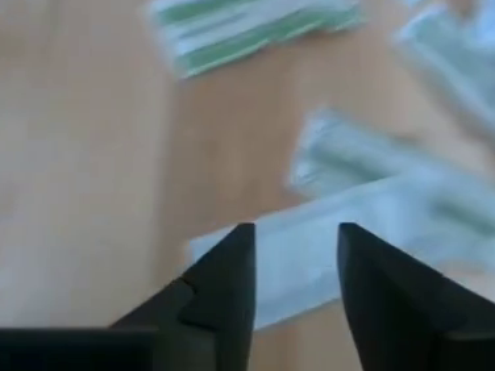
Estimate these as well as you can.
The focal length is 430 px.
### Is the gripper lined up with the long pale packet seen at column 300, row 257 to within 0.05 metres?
yes

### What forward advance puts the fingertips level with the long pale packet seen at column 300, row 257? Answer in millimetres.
29

